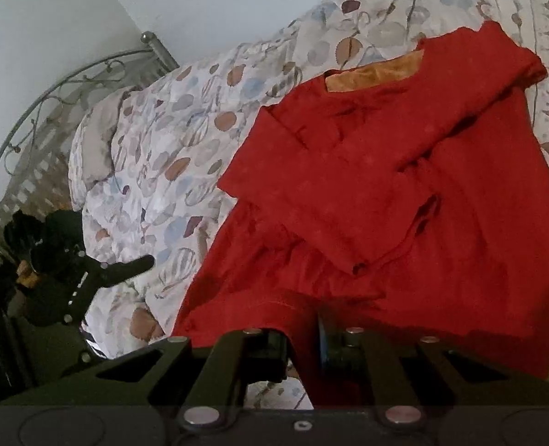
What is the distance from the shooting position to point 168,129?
2.622ft

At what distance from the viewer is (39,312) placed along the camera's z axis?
226 millimetres

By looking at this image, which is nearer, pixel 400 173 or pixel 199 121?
pixel 400 173

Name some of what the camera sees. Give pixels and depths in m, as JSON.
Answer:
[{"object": "pillow", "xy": [97, 138], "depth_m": 1.037}, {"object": "patterned bedspread", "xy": [189, 138], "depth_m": 0.734}]

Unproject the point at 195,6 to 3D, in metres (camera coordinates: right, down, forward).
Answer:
(-0.449, -1.161, 1.550)

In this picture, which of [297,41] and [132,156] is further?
[132,156]

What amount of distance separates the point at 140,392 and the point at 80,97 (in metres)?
1.90

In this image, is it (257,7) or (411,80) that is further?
(257,7)

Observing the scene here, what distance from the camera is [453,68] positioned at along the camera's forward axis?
33.3 cm

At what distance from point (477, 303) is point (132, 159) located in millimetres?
976

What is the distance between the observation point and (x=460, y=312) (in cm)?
16.8

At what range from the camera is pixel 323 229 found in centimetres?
28.0

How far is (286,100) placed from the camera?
1.761 feet

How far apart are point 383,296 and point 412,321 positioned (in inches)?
1.26

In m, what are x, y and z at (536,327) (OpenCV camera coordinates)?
(0.132, 0.052, 0.131)

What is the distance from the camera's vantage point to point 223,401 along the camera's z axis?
6.1 centimetres

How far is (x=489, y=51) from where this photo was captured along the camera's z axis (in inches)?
11.99

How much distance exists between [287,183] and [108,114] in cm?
100.8
